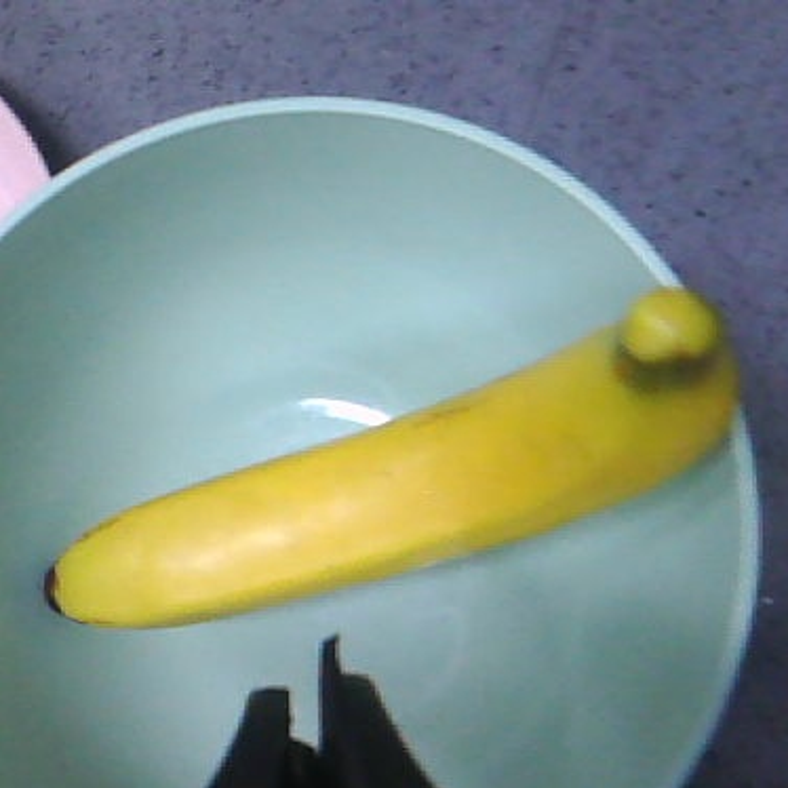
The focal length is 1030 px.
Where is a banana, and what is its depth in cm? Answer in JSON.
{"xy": [588, 426], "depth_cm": 22.2}
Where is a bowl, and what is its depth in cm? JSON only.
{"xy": [255, 279], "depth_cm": 29.7}
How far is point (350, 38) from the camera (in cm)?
34.9
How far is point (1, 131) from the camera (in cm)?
32.8
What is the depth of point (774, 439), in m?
0.319
